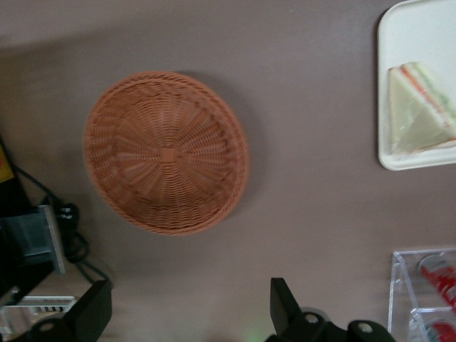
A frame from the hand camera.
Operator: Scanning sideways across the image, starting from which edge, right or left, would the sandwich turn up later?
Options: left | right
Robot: left
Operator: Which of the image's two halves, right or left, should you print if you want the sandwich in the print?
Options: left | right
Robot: right
